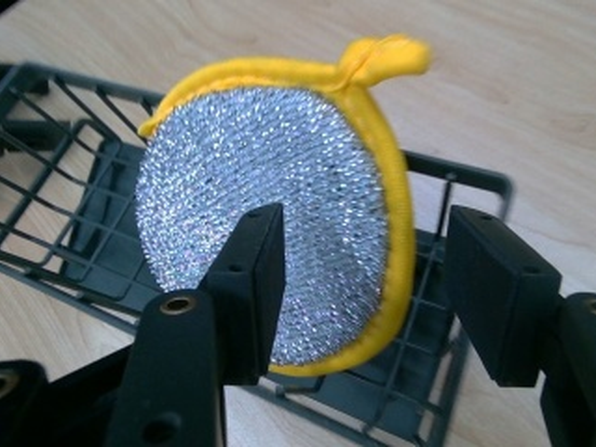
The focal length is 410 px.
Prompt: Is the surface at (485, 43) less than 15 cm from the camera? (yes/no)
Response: No.

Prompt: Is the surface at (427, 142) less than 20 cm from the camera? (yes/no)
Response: No.

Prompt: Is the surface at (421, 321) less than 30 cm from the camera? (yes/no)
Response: Yes.

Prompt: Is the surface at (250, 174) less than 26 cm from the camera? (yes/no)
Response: Yes.

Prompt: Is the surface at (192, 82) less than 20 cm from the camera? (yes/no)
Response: Yes.

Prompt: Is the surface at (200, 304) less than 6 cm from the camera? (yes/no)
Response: No.

